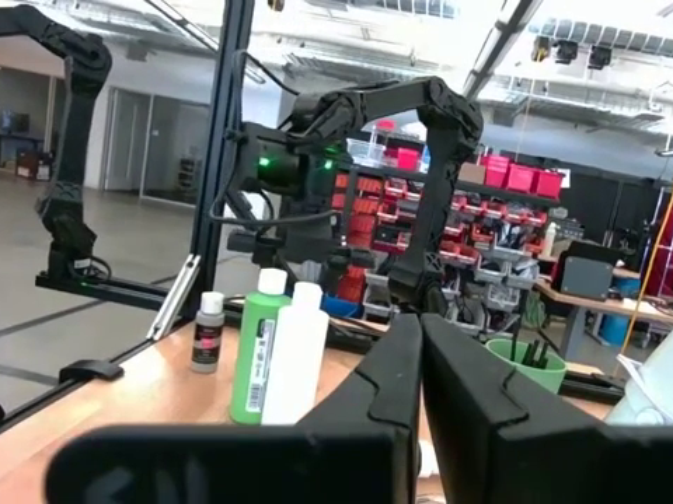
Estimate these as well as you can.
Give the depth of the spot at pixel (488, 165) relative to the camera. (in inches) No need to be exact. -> 84 in
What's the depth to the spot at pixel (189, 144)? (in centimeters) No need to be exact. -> 464 cm
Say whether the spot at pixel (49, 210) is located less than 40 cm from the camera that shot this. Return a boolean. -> false
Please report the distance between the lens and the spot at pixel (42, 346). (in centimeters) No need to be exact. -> 246 cm
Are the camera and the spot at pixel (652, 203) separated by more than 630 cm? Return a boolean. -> false
